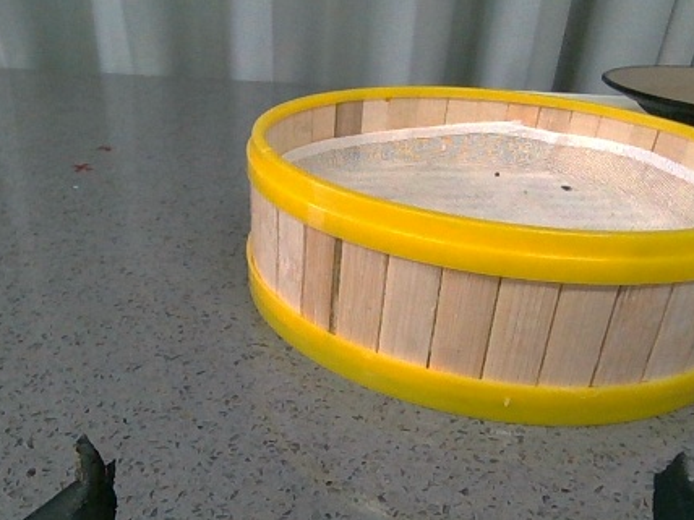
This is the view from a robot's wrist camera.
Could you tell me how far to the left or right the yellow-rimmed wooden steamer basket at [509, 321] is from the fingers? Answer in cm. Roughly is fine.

5 right

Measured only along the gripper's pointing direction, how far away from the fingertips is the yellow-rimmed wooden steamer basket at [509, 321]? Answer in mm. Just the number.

98

